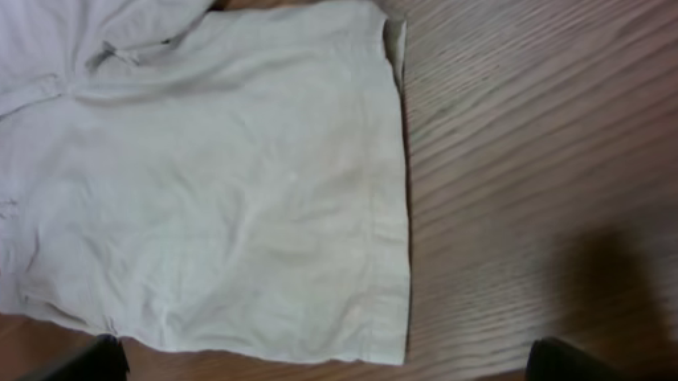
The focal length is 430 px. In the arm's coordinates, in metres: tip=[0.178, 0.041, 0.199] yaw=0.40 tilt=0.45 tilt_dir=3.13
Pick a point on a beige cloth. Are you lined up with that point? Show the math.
Beige cloth: pixel (178, 135)
Where the gripper would land: (456, 182)
Offset right in the picture ≈ -0.235 m
Offset up in the picture ≈ 0.020 m
Picture right, in the arm's axes = (cos(yaw), sin(yaw)) = (cos(0.40), sin(0.40)) = (0.921, 0.389)
Picture up, in the arm's axes = (-sin(yaw), cos(yaw)) = (-0.389, 0.921)
Move = offset right × picture right + offset up × picture up = -0.235 × (0.921, 0.389) + 0.020 × (-0.389, 0.921) = (-0.224, -0.073) m
Goal = tip + move = (0.178, 0.041) + (-0.224, -0.073) = (-0.046, -0.032) m
Length of the move = √((-0.224)² + (-0.073)²) = 0.236 m
Lined up (within 0.02 m)? 0.236 ≥ 0.02, so no
